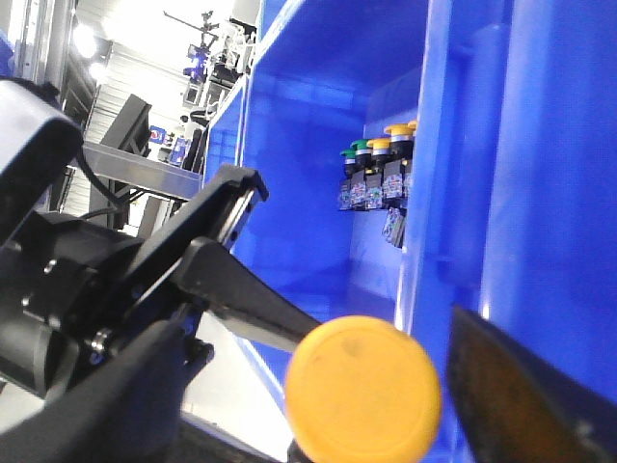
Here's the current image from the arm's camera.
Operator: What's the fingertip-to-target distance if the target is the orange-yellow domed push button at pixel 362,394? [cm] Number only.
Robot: 2.2
